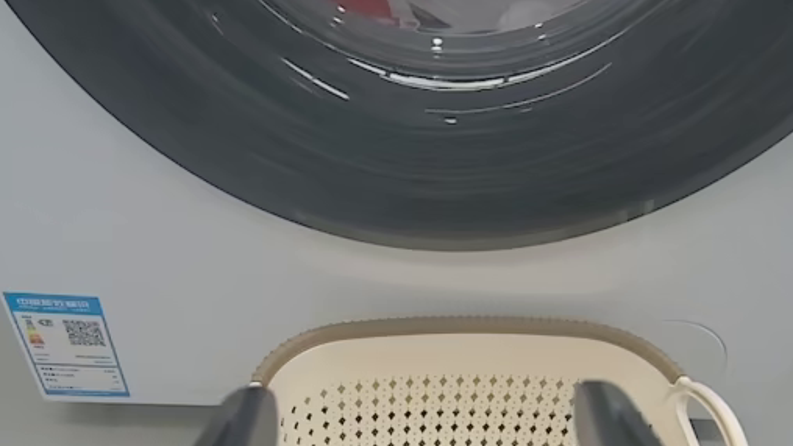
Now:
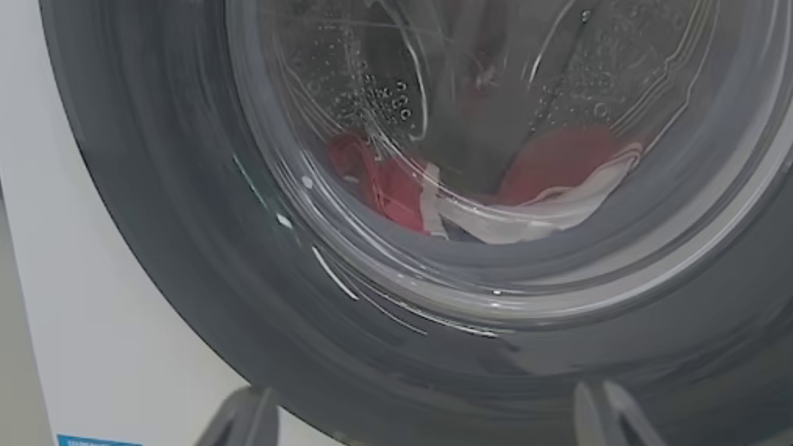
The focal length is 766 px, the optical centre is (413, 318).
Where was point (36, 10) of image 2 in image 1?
out of view
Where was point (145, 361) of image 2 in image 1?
[88, 203]
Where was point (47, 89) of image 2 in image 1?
out of view
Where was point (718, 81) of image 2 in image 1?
out of view
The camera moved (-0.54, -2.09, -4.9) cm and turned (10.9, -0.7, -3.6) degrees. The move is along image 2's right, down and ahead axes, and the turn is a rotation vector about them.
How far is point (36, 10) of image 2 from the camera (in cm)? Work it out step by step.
Same point in image 1: out of view, so can't triangulate
Depth ≈ 37.9 cm
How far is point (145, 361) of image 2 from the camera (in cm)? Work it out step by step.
Same point in image 1: (88, 203)
Lens distortion: small
With the camera's turn undone = (88, 203) rotated by (-10.9, 0.7, 3.6) degrees = (106, 330)
Parallax in x = 106 - 145 = -39 px
Pixels from centre = 106 - 413 = -307 px
Depth = (focal length * move right - pixels from centre * move ahead) / parallax = (766 * (-0.54) - (-307) * (-4.9)) / (-39) = (-413.64 - 1504.3) / (-39) = -1917.94 / (-39) = 49.2 cm
